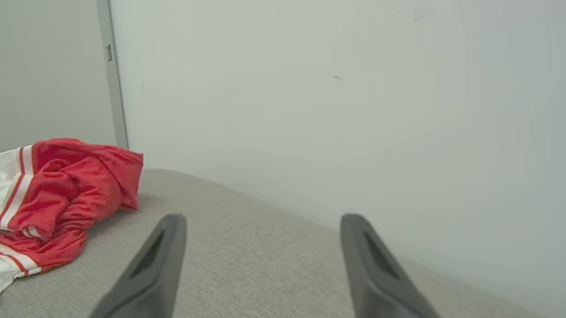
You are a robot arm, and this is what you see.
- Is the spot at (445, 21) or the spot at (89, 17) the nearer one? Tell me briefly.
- The spot at (445, 21).
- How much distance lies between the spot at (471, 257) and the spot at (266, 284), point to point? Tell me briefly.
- Roughly 33.2 cm.
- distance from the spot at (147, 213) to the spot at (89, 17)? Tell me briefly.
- 60.6 cm or so.
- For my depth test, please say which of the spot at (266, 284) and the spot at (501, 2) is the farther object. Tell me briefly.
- Looks like the spot at (501, 2).
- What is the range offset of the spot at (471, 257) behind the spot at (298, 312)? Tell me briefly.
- 21.4 cm behind.
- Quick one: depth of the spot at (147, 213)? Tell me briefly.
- Approximately 48.9 cm.
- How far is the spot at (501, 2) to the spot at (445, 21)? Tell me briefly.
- About 6.3 cm, straight-line.
